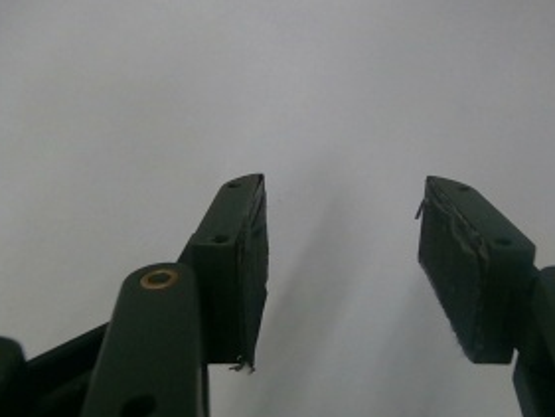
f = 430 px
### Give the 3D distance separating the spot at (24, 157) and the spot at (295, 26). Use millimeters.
113 mm

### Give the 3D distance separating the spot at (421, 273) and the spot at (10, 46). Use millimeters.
177 mm

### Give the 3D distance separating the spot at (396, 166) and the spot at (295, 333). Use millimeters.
71 mm

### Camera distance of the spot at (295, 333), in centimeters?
14.5 cm

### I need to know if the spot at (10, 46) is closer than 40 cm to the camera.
Yes

